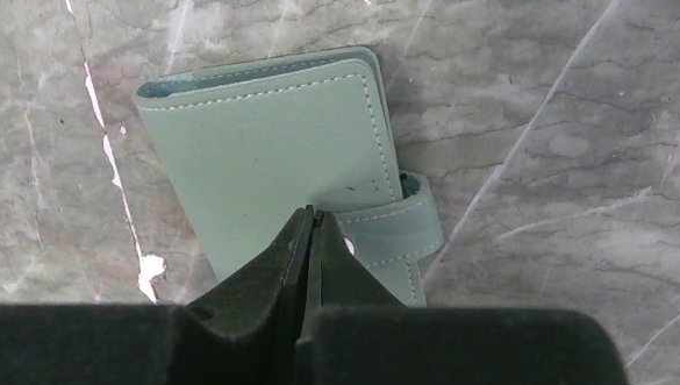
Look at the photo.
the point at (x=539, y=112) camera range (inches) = 5.4
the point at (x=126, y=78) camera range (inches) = 6.4
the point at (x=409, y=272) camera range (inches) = 6.5
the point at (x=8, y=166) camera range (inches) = 7.9
